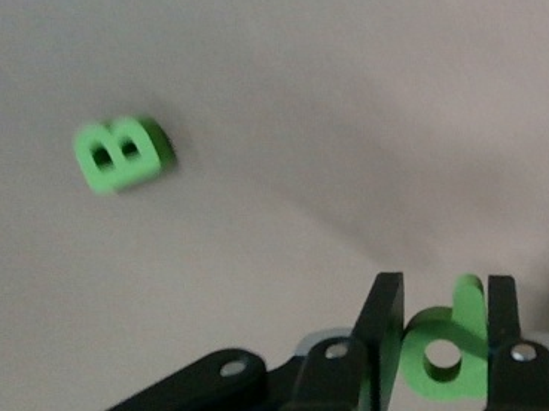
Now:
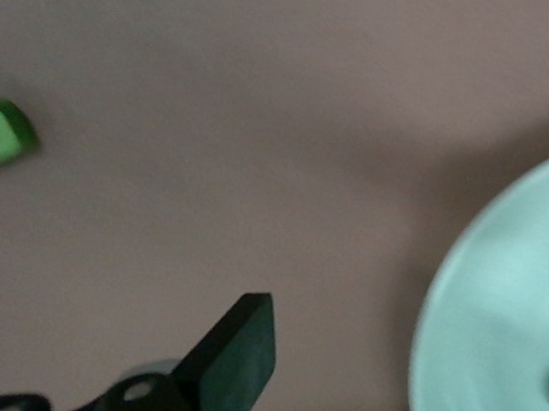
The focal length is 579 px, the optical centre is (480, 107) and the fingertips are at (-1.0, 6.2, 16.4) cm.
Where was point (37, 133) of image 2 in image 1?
[176, 151]
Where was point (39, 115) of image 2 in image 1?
[177, 134]
